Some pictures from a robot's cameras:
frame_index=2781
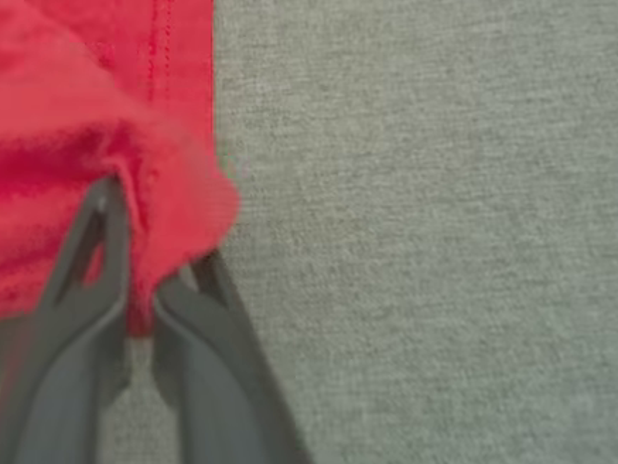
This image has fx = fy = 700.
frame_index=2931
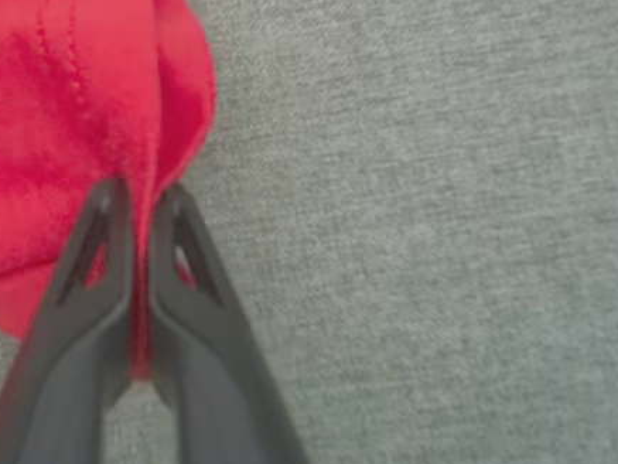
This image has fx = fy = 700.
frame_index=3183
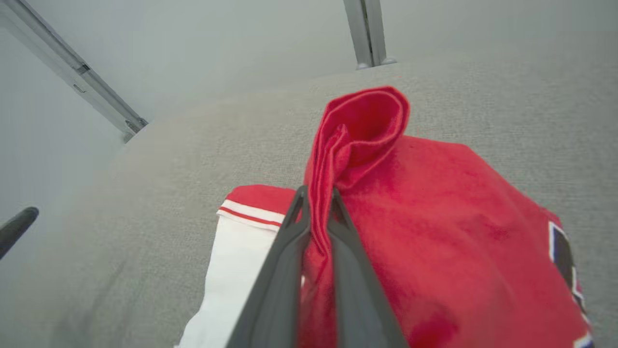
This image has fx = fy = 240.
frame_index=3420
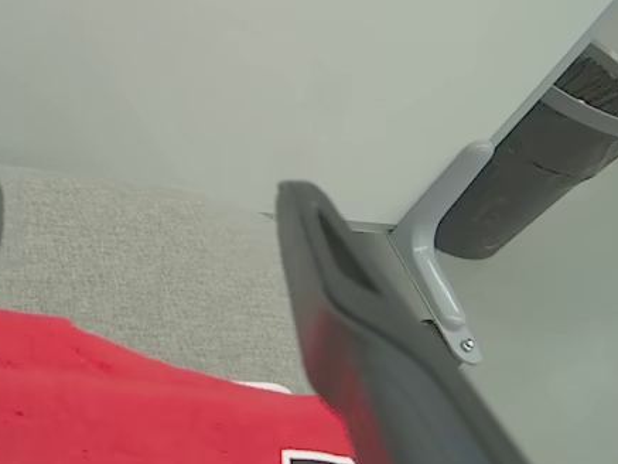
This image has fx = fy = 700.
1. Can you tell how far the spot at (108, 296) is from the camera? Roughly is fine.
13 in.
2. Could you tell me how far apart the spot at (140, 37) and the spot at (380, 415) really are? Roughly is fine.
23 in.
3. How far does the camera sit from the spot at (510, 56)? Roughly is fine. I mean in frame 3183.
10 in.
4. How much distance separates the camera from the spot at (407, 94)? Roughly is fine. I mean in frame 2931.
5 in.
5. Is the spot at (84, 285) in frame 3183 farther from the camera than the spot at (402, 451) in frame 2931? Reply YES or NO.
YES.
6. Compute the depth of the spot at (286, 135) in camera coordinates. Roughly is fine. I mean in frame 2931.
5 in.
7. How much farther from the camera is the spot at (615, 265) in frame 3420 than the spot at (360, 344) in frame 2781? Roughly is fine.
48 in.
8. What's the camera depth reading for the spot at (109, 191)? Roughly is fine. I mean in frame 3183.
15 in.
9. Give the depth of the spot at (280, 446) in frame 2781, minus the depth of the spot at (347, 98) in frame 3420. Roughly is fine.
-28 in.
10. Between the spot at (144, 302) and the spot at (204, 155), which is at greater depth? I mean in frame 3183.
The spot at (204, 155).
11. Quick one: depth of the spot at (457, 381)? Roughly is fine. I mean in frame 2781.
6 in.
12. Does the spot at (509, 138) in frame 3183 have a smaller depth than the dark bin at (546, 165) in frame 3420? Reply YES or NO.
YES.
